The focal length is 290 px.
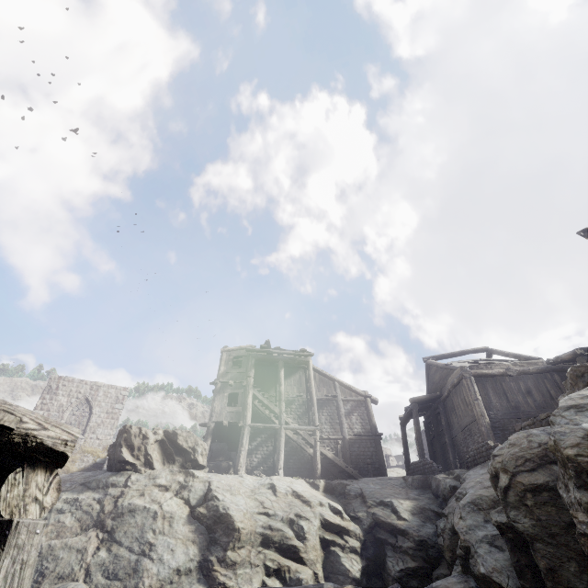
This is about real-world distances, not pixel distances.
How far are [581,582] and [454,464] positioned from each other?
15.5 m

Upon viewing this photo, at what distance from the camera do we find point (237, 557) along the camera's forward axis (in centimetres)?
1034

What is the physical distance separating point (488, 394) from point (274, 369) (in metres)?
14.8

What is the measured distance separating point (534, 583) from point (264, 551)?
871 cm

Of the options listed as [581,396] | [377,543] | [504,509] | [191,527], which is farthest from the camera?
[377,543]

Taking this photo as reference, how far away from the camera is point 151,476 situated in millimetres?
12844

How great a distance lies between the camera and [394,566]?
38.7ft

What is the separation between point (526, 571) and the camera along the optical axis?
251 inches

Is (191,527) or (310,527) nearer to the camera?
(191,527)

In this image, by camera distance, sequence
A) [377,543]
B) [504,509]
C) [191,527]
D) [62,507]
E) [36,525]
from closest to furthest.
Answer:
[36,525] < [504,509] < [191,527] < [62,507] < [377,543]

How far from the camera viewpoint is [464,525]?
9141 millimetres

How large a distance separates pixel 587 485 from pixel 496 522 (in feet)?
11.8

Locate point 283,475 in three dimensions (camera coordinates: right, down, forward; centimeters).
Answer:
(-71, 1211, 1962)

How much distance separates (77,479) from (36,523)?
557 inches

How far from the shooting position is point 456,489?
1292cm

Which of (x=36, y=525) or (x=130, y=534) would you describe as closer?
(x=36, y=525)

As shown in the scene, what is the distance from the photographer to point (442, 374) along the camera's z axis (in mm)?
21359

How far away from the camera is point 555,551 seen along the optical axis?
5.81 m

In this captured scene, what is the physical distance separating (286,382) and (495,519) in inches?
692

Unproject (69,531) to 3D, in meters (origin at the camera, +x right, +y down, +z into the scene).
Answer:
(-8.51, 8.99, 11.13)

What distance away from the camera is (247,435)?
61.6 feet

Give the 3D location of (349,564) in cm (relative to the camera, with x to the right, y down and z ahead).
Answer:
(226, 1099, 1195)

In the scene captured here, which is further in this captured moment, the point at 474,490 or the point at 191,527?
the point at 191,527
